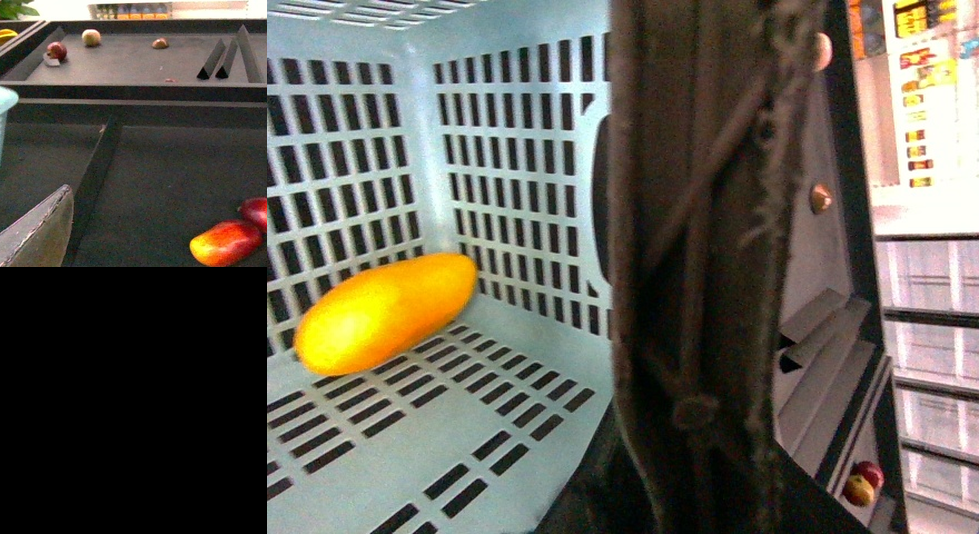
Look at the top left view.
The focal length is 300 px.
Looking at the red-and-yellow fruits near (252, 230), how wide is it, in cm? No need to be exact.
7 cm
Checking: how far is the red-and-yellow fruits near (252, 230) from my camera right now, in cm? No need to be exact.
51 cm
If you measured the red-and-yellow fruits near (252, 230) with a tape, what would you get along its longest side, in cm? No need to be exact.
11 cm
